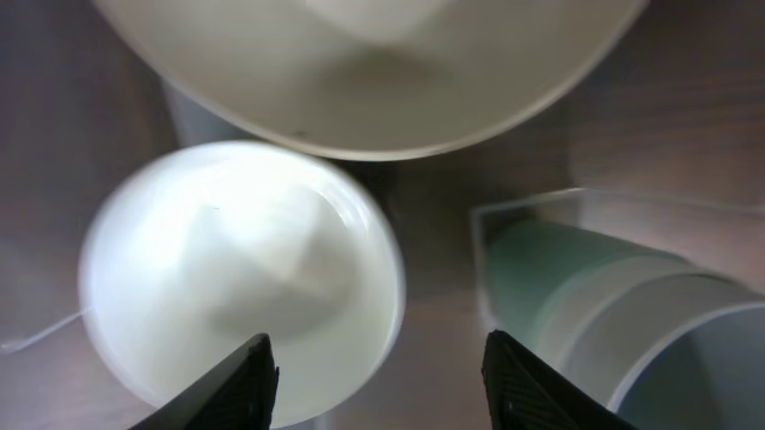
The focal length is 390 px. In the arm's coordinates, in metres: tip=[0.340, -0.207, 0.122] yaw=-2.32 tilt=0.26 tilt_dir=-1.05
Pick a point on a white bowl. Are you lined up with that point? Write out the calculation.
White bowl: pixel (240, 244)
Where the gripper would land: (368, 267)
Error right in the picture ≈ -0.062 m
Error up in the picture ≈ -0.001 m
Picture right, in the arm's axes = (cos(yaw), sin(yaw)) = (cos(-2.32), sin(-2.32)) = (-0.681, -0.732)
Picture up, in the arm's axes = (-sin(yaw), cos(yaw)) = (0.732, -0.681)
Move = error right × picture right + error up × picture up = -0.062 × (-0.681, -0.732) + (-0.001) × (0.732, -0.681) = (0.041, 0.046) m
Goal = tip + move = (0.340, -0.207) + (0.041, 0.046) = (0.381, -0.161) m
Length of the move = √(0.041² + 0.046²) = 0.062 m
Lined up (within 0.02 m)? 0.062 ≥ 0.02, so no
